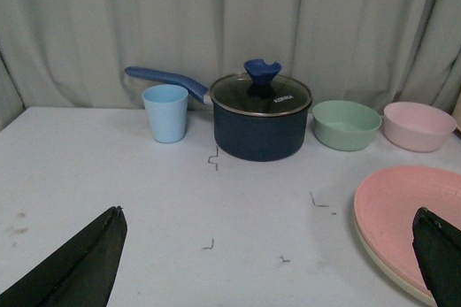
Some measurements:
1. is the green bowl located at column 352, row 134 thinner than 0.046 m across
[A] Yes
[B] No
B
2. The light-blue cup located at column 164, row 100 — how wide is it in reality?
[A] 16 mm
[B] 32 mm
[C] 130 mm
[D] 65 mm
D
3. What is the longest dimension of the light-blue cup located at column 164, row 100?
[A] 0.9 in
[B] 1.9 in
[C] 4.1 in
C
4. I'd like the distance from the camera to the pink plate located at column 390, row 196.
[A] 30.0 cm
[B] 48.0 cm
B
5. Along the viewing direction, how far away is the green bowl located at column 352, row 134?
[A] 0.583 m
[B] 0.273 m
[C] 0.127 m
A
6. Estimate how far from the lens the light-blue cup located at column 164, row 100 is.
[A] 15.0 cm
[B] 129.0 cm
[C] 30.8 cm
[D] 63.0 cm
D
